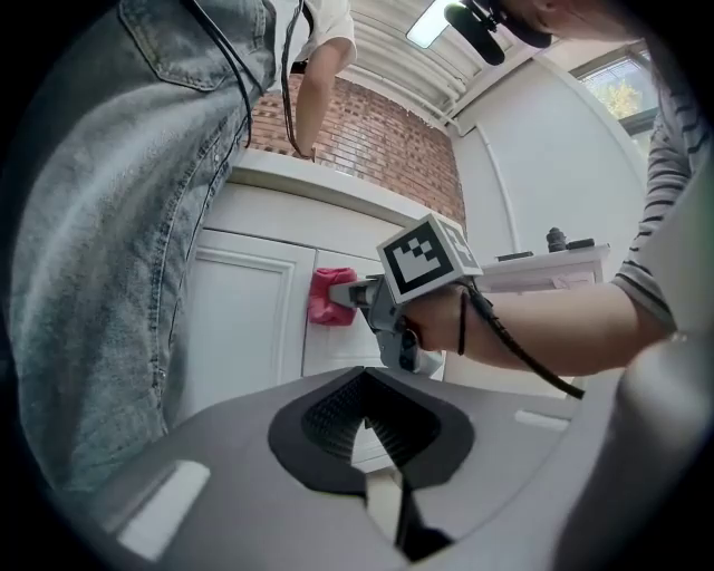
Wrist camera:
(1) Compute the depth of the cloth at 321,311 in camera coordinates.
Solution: 0.247 meters from the camera.
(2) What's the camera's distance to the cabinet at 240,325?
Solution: It's roughly 0.225 meters from the lens.
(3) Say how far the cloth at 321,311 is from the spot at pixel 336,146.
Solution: approx 1.023 meters
